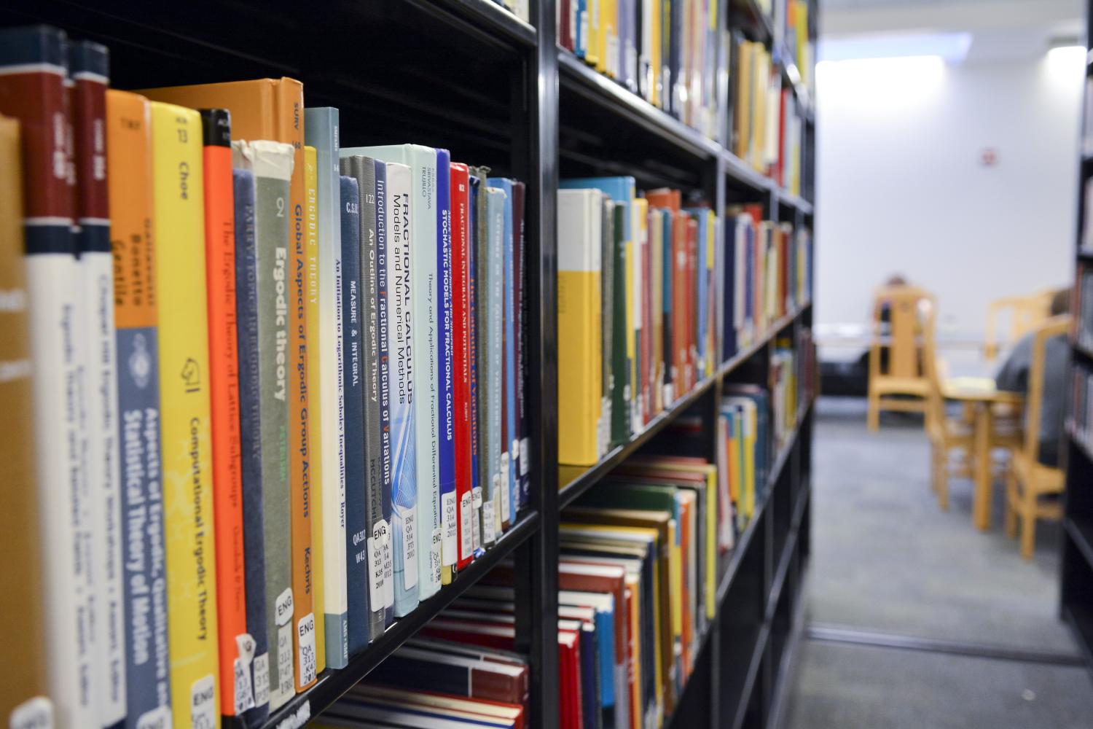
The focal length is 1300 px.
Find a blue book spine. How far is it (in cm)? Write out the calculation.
Position in the image: (352, 418)
Edge pixels: (345, 176), (355, 652)
Apparent size = √((355 - 345)² + (652 - 176)²) = 476 px
Actual size ≈ 22.2 cm
Distance = focal length × actual size / apparent size = 1300 × 22.2 / 476 = 60.6 cm
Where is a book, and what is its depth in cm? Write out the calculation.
Position in the image: (271, 407)
Edge pixels: (267, 140), (280, 704)
Apparent size = √((280 - 267)² + (704 - 140)²) = 564 px
Actual size ≈ 23.5 cm
Distance = focal length × actual size / apparent size = 1300 × 23.5 / 564 = 54.2 cm
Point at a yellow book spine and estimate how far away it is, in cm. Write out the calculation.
Position in the image: (312, 387)
Edge pixels: (308, 146), (321, 671)
Apparent size = √((321 - 308)² + (671 - 146)²) = 525 px
Actual size ≈ 22.9 cm
Distance = focal length × actual size / apparent size = 1300 × 22.9 / 525 = 56.7 cm
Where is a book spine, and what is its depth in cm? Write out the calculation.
Position in the image: (223, 407)
Edge pixels: (214, 109), (236, 713)
Apparent size = √((236 - 214)² + (713 - 109)²) = 604 px
Actual size ≈ 23.9 cm
Distance = focal length × actual size / apparent size = 1300 × 23.9 / 604 = 51.4 cm
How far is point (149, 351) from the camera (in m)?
0.484
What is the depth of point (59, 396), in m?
0.454
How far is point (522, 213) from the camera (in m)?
0.783
